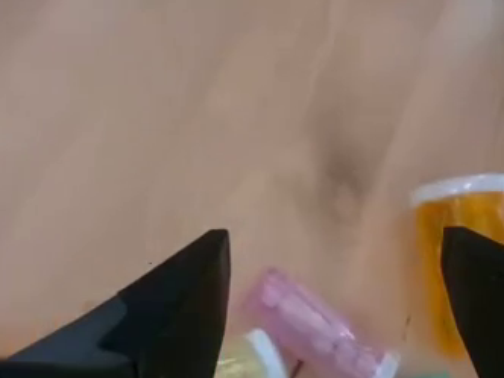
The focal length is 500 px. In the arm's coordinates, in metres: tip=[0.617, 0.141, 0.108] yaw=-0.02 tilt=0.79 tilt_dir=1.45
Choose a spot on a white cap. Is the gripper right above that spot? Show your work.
White cap: pixel (468, 185)
Where the gripper would land: (299, 316)
Gap right in the image: about 0.083 m
Gap up in the image: about 0.065 m
Image right, in the arm's axes = (cos(yaw), sin(yaw)) = (cos(-0.02), sin(-0.02)) = (1.000, -0.020)
Image up, in the arm's axes = (-sin(yaw), cos(yaw)) = (0.020, 1.000)
Move = gap right * image right + gap up * image up = 0.083 * (1.000, -0.020) + 0.065 * (0.020, 1.000) = (0.084, 0.063) m
Target = tip + move = (0.617, 0.141) + (0.084, 0.063) = (0.701, 0.204) m
Distance to move = sqrt(0.084^2 + 0.063^2) = 0.105 m
Lined up (within 0.02 m)? 0.105 >= 0.02, so no
